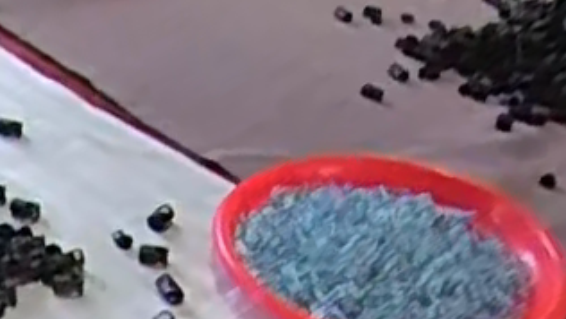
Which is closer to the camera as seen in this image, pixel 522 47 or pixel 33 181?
pixel 33 181

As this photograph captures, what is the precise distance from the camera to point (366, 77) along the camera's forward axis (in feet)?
3.107

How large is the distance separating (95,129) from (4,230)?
15.8 cm

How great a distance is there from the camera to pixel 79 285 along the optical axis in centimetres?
66.3

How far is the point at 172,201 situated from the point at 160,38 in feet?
0.976

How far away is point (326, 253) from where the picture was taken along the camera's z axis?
2.281ft

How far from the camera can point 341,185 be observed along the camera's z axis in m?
0.755

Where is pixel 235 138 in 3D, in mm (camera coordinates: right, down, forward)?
(-38, -16, 892)

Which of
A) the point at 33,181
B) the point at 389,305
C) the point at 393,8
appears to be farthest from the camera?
the point at 393,8

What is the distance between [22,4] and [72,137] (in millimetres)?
256

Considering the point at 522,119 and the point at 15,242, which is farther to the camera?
the point at 522,119

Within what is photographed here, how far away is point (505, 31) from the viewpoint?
98.8 centimetres

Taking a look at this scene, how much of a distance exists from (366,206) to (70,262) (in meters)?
0.196

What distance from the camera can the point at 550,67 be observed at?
3.044ft

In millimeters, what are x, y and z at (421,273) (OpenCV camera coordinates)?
(84, 69, 686)

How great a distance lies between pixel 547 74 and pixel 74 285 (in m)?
0.455

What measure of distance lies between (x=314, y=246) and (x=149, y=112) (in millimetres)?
273

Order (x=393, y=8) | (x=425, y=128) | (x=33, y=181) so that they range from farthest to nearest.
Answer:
(x=393, y=8), (x=425, y=128), (x=33, y=181)

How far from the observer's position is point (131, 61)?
3.177ft

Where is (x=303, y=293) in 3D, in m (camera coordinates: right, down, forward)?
(0.012, 0.080, 0.670)

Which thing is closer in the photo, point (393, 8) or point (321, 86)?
point (321, 86)

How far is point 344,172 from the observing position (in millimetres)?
766

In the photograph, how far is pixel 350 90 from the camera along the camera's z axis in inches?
36.72
